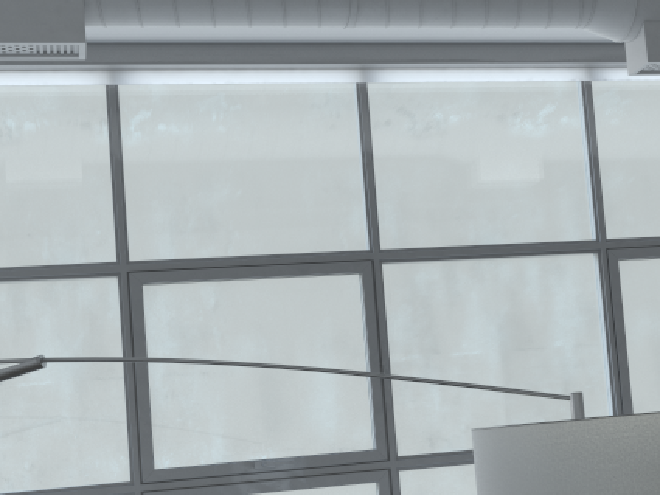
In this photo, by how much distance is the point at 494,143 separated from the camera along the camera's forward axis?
24.3 meters

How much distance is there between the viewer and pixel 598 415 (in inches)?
936

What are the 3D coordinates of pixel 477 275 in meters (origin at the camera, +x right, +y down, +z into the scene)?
(2.45, 0.46, 22.77)

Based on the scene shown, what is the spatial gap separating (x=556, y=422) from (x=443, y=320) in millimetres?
20453

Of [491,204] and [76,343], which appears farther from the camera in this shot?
[491,204]

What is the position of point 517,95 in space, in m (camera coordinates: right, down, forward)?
(3.35, -2.72, 24.48)

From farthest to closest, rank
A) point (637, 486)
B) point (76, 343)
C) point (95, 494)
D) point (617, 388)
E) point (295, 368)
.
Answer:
point (76, 343) > point (617, 388) > point (95, 494) > point (295, 368) > point (637, 486)

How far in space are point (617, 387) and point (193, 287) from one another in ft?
51.8

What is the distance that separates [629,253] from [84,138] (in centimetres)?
1585

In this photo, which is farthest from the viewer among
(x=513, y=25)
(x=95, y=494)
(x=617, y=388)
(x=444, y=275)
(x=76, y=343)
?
(x=444, y=275)

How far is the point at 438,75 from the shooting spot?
5267 millimetres

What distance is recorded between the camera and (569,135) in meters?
25.0

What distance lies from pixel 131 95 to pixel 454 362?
6.67 m

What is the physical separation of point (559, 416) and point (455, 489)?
2.41m

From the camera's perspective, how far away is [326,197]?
22517 millimetres

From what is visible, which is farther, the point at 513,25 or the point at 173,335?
the point at 173,335

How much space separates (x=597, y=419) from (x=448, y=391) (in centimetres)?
2036

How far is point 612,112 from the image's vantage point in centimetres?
2490

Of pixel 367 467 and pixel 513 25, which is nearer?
pixel 513 25

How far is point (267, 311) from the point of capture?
2143 cm

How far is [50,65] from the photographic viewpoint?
495cm

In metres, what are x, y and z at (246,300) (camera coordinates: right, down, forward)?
(-1.25, 0.81, 21.23)

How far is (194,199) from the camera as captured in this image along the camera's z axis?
21.0m
